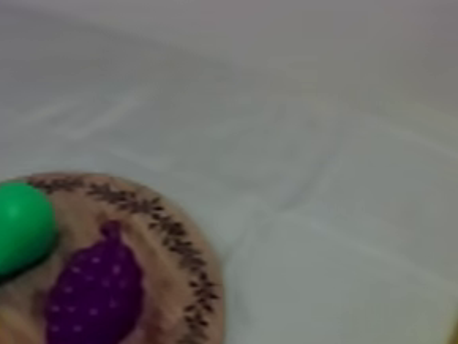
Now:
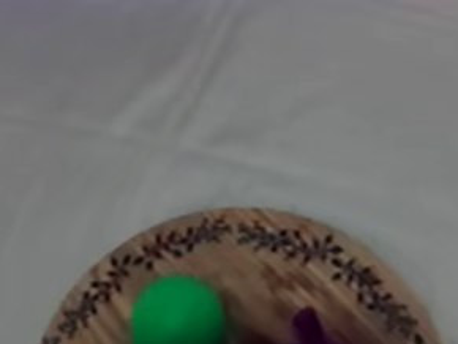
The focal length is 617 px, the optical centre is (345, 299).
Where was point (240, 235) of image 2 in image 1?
[89, 190]
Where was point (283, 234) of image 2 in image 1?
[122, 193]
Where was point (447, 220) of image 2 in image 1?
[259, 209]
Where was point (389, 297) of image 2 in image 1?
[188, 244]
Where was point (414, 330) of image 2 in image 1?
[201, 269]
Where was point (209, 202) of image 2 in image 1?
[78, 171]
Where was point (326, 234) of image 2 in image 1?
[154, 197]
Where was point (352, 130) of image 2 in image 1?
[204, 144]
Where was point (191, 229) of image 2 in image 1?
[56, 181]
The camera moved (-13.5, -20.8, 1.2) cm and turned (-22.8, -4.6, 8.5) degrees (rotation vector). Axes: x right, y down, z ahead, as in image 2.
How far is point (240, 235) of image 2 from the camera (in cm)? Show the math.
Match in image 1: (89, 190)
Lens distortion: too large to triangulate
Depth ≈ 43.2 cm
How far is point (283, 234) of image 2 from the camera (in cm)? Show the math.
Match in image 1: (122, 193)
Lens distortion: too large to triangulate
Depth ≈ 43.6 cm
